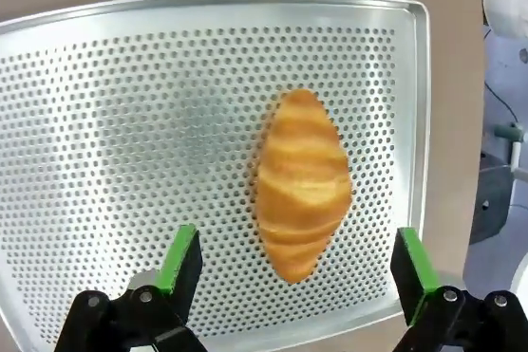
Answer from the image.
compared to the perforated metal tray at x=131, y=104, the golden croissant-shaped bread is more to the right in this shot.
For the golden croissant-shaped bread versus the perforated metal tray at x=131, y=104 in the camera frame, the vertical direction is down.
